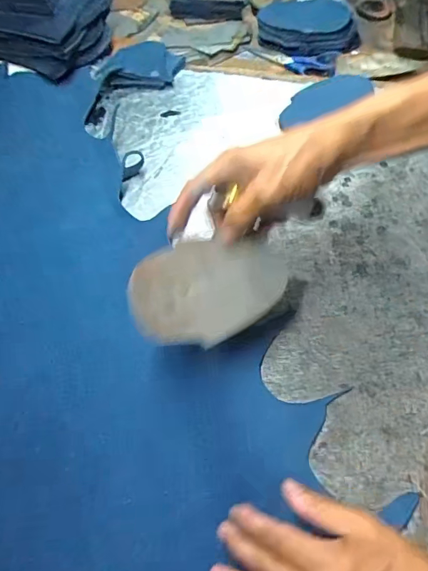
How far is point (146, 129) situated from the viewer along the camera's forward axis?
620mm

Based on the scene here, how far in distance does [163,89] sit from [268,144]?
1.184 feet

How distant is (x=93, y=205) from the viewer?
22.00 inches

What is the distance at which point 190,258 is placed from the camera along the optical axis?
1.262ft

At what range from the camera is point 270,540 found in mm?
306

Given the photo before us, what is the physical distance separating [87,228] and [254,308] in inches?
10.25

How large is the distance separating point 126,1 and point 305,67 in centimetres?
37.0

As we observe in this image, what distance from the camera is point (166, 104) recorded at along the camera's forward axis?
0.637 m

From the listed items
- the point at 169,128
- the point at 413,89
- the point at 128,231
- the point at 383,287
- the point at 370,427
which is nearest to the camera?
the point at 413,89

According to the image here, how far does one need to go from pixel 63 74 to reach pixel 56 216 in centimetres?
26.0

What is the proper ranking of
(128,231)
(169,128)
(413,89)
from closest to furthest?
(413,89) → (128,231) → (169,128)

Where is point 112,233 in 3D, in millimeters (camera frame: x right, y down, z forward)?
(-121, -62, 534)

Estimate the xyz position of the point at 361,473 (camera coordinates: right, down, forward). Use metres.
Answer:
(0.125, 0.158, 0.374)

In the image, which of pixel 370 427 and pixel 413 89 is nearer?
pixel 413 89

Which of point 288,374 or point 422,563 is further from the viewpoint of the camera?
point 288,374

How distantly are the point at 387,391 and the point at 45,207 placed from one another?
44.9 centimetres

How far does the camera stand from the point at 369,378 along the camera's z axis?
0.414m

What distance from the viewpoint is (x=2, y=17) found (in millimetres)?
655

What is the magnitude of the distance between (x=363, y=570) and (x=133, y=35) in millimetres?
828

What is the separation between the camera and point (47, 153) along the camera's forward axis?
24.17 inches

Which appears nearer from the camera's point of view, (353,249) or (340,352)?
(340,352)

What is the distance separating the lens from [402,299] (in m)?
0.448

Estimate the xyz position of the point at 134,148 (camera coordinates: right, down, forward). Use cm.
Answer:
(-10.8, -18.5, 60.0)
